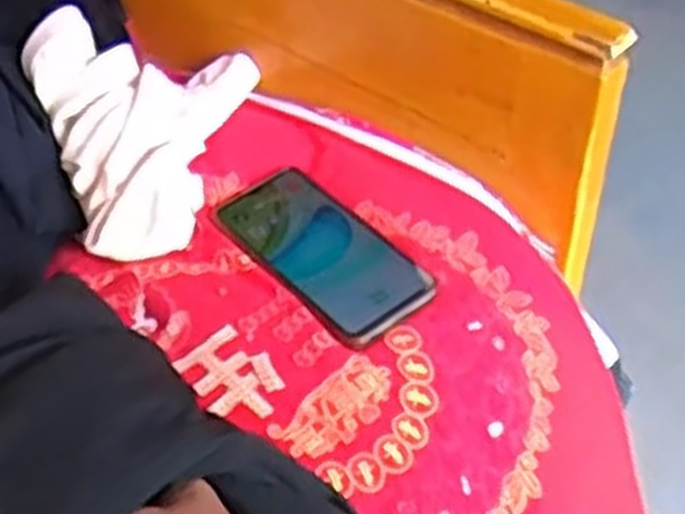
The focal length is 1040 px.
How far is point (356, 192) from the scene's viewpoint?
0.730 metres

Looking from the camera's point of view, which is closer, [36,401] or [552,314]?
[36,401]

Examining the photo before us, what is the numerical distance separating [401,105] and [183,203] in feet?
0.546

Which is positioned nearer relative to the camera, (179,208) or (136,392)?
(136,392)

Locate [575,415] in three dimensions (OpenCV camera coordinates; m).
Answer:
(0.146, 0.099, 0.657)

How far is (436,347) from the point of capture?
644 mm

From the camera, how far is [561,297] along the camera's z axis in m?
0.688

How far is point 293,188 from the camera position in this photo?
735 mm

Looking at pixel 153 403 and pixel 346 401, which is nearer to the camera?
pixel 153 403

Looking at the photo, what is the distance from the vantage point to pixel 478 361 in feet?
2.098

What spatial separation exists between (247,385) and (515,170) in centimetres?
22.8

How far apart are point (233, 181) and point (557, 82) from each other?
0.829 ft

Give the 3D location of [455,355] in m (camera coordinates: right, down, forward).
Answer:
(0.069, 0.060, 0.640)

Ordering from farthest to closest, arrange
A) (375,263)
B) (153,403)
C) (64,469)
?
(375,263) > (153,403) > (64,469)

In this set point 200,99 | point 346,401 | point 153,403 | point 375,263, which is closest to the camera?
point 153,403

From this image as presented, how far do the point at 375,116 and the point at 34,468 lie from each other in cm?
37.8

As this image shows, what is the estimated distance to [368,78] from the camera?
732mm

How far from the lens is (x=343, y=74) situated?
29.77 inches

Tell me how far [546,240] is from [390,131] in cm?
13.7

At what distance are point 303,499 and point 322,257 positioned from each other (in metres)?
0.194

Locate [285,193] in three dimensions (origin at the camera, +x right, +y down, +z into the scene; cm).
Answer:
(-4.0, -4.4, 73.2)

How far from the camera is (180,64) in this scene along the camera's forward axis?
880 mm

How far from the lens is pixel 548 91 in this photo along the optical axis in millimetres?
635
